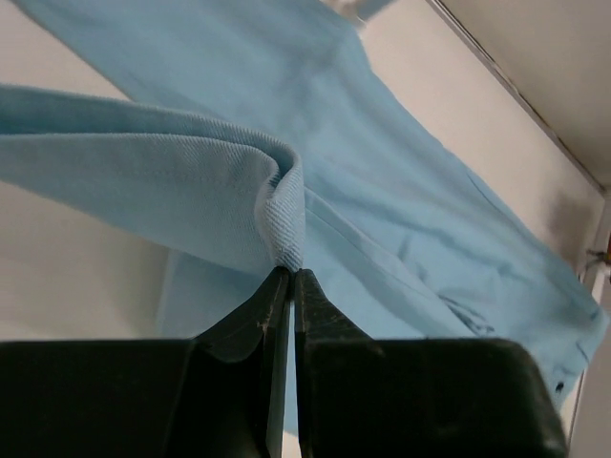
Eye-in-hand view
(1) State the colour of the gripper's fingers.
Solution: Black
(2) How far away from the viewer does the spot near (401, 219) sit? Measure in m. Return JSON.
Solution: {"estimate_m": 0.500}
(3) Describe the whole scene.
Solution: A black two-fingered gripper at the bottom of the view is pinching a fold of light blue fabric. More of the light blue fabric is spread out below it on a pale surface. A thin line runs diagonally across the upper right, and there is some dark marking on the fabric at the lower right.
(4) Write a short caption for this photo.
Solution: Gripper pinching light blue fabric
